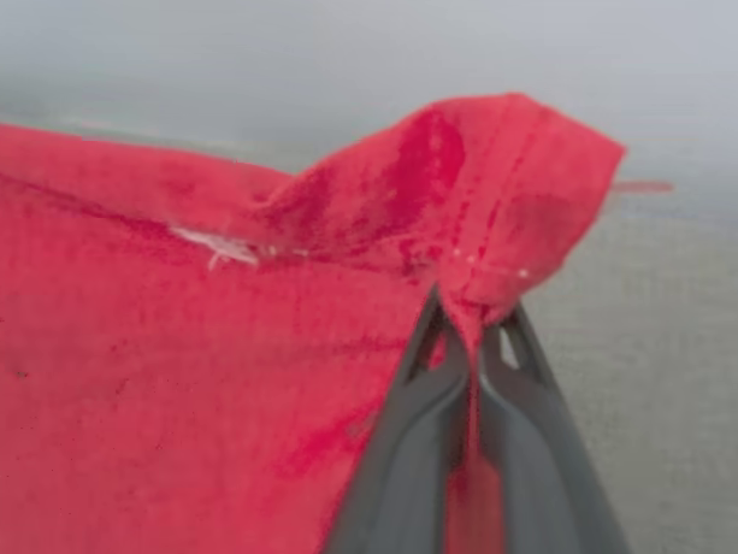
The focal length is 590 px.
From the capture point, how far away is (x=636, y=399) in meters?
0.28

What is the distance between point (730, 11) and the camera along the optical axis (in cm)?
35.2

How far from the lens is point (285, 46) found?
1.620ft

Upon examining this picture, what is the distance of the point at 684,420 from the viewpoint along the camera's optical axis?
27.3 centimetres

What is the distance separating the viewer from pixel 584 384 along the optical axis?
0.952 ft

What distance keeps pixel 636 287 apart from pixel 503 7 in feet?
0.73

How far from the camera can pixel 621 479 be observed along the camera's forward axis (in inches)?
10.26

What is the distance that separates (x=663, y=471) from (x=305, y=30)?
406mm

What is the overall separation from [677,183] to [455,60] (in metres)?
0.22

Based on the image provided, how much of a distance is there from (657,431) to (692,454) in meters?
0.02

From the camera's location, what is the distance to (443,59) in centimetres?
45.6

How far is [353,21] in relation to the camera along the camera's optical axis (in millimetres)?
454

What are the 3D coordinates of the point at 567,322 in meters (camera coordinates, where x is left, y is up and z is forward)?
(-0.110, -0.025, 0.315)

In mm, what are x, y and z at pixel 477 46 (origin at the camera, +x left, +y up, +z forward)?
(-82, 176, 436)

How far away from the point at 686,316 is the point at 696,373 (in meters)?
0.04

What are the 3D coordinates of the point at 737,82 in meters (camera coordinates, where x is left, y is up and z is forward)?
(-0.267, 0.143, 0.388)

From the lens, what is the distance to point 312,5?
0.46 meters

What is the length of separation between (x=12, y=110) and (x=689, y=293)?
2.267 ft

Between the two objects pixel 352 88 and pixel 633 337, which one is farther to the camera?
pixel 352 88
